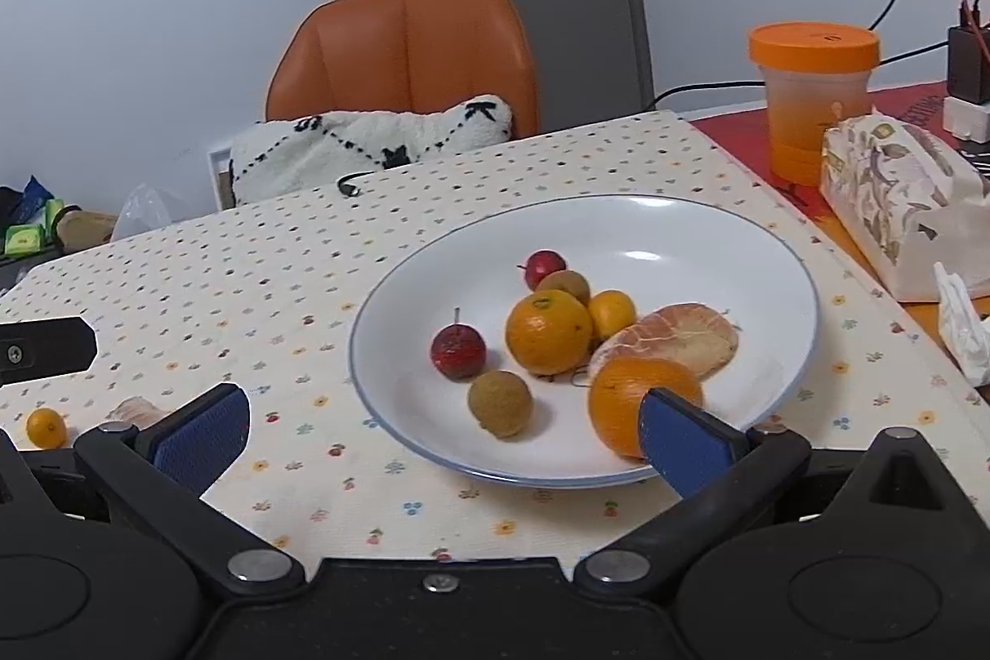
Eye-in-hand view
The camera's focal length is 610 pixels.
Tapping the small orange fruit at (44, 425) on its right side as the camera sees it: will that move the small orange fruit at (44, 425) away from the stemmed red fruit at (457, 351)?
Answer:
yes
If this image were rotated 180 degrees, on which side of the large orange at (625, 381) would the small orange fruit at (44, 425) be, right or left?
Answer:
right
